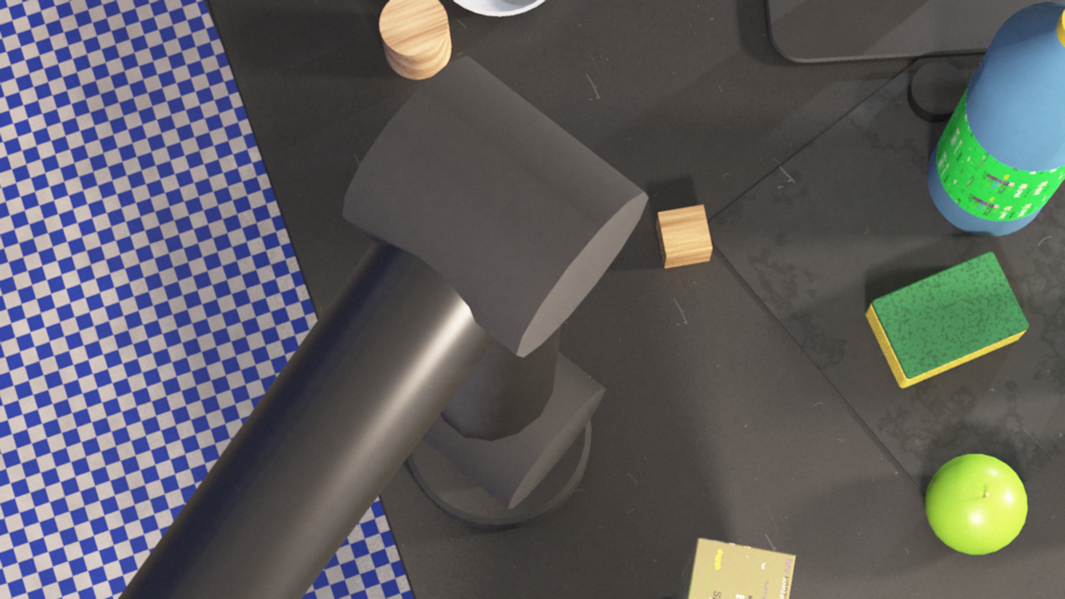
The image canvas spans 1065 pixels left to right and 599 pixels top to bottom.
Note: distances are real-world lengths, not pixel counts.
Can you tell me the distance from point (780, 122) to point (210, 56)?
989 mm

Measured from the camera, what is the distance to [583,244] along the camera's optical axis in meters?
0.993

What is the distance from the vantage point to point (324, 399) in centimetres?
104.5

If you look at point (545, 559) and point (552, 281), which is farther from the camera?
point (545, 559)

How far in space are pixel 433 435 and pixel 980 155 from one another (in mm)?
407

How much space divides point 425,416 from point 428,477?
460 millimetres

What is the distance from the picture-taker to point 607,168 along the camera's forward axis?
1.027 metres

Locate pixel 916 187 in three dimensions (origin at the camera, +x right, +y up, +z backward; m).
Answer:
(0.279, 0.081, -1.594)

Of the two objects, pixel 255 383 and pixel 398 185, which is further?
pixel 255 383

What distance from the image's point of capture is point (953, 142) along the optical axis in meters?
1.494

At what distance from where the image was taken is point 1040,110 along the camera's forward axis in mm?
1349

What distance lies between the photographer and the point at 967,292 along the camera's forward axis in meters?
1.537

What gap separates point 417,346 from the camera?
3.387 feet

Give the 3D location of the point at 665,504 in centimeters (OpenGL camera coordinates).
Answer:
(9.3, -14.4, -154.2)

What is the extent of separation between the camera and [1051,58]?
4.337ft

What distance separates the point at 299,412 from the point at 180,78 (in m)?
1.431

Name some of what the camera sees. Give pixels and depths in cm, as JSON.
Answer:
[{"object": "sponge", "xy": [946, 319], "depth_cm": 153.2}, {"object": "cap", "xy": [936, 91], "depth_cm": 159.1}]

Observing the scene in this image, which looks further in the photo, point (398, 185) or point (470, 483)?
point (470, 483)
